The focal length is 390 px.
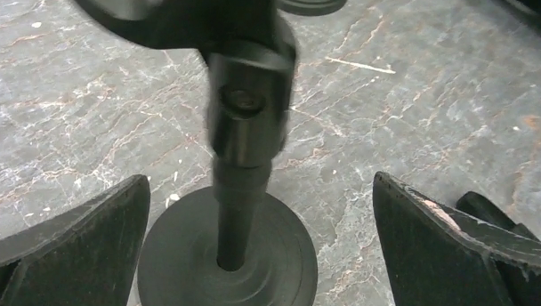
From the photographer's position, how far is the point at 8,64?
0.317 m

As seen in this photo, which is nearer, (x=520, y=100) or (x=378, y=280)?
(x=378, y=280)

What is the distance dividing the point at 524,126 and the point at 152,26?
38.4 centimetres

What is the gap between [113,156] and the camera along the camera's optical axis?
0.931ft

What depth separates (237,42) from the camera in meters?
0.087

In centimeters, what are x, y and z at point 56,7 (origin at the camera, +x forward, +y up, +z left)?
(36.2, 14.1, 20.8)

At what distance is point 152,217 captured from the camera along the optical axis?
263 millimetres

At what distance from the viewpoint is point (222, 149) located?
0.394 ft

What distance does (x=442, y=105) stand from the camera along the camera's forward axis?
0.358 meters

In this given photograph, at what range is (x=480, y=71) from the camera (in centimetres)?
39.2

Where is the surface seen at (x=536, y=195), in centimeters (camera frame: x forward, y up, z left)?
(31.7, -3.4, -21.7)

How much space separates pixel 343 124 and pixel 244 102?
0.790 ft

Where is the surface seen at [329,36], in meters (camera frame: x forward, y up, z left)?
(0.390, 0.119, -0.061)

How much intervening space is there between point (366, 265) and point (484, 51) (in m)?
0.290

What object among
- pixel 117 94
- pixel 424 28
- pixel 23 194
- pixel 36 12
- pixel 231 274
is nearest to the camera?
pixel 231 274

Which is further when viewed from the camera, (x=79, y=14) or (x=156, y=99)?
(x=79, y=14)

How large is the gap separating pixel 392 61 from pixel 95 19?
1.156 feet

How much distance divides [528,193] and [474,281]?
0.292 meters

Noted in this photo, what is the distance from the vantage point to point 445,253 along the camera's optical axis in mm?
92

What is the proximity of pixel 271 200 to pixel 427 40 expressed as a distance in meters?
0.268

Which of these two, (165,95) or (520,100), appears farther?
(520,100)

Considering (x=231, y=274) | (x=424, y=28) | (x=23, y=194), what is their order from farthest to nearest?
1. (x=424, y=28)
2. (x=23, y=194)
3. (x=231, y=274)

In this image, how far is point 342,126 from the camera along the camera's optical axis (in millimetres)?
329
